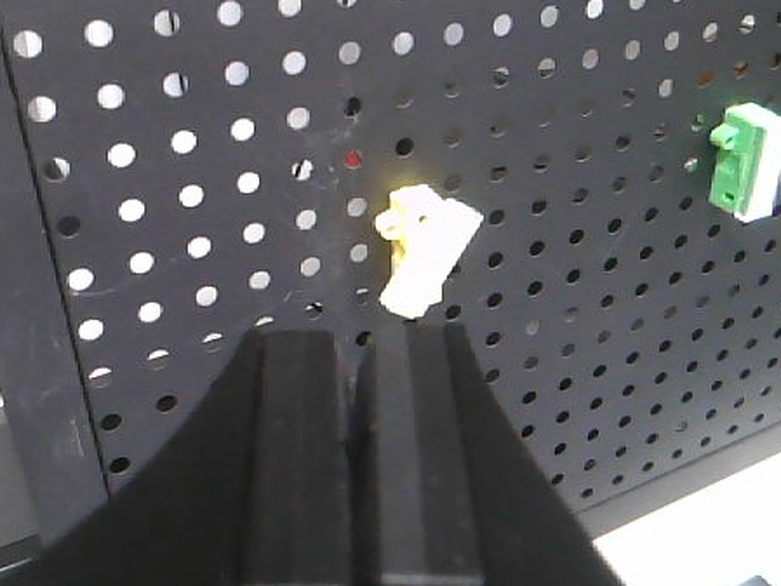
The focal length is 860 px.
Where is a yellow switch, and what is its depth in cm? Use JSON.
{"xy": [425, 244], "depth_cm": 24.9}
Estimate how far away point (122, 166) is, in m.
0.22
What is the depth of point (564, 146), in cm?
27.4
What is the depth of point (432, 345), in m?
0.10
